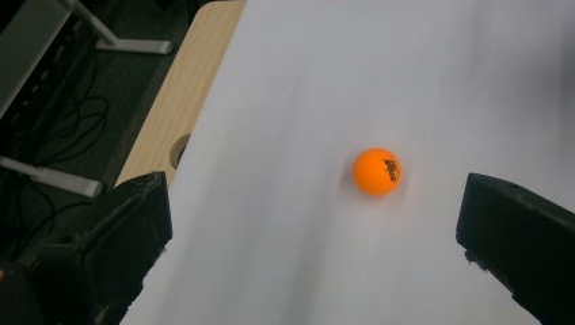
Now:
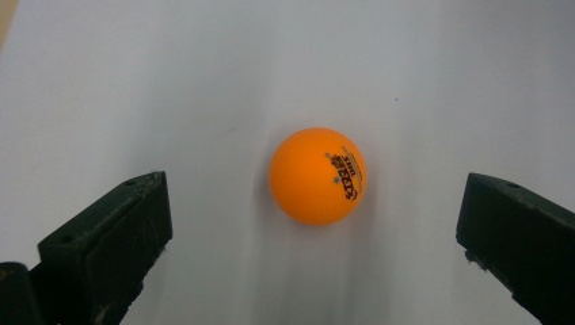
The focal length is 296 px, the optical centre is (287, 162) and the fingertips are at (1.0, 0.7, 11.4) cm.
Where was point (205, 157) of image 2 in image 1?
[313, 162]
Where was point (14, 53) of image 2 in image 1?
[212, 100]
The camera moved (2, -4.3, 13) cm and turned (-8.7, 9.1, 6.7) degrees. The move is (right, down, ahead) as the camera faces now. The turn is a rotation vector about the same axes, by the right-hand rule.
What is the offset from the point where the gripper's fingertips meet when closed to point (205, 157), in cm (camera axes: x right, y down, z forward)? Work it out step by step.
Match in image 1: (313, 162)
Lens distortion: small
Without the rotation = (313, 162) rotated by (8.7, -9.1, -6.7) degrees = (263, 116)
Shift in x = 263 - 205 = 58 px
Pixels from centre = 263 - 287 = -24 px
Depth = (focal length * move right - pixels from centre * move ahead) / shift = (296 * 2 - (-24) * 13) / 58 = (592 - (-312)) / 58 = 904 / 58 = 15.6 cm
Right of the camera = (x - centre x) * depth / focal length = (205 - 287) * 15.6 / 296 = -4.3 cm
Down from the camera = (y - centre y) * depth / focal length = (157 - 162) * 15.6 / 296 = -0.3 cm
Offset = (right, down, depth) - fingertips = (-4.3, -0.3, 15.6) - (1.0, 0.7, 11.4) = (-5.3, -1.0, 4.2) cm
Between the fingers? no
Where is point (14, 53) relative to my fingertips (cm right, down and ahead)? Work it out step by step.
Match in image 1: (212, 100)
Lens distortion: small
Without the rotation = (212, 100) rotated by (8.7, -9.1, -6.7) degrees = (144, 59)
Shift in x = 144 - 14 = 130 px
Pixels from centre = 144 - 287 = -143 px
Depth = (focal length * move right - pixels from centre * move ahead) / shift = (296 * 2 - (-143) * 13) / 130 = (592 - (-1859)) / 130 = 2451 / 130 = 18.9 cm
Right of the camera ~ -17.6 cm
Down from the camera ~ -7.0 cm
Offset = (right, down, depth) - fingertips = (-17.6, -7.0, 18.9) - (1.0, 0.7, 11.4) = (-18.6, -7.7, 7.5) cm
Between the fingers? no
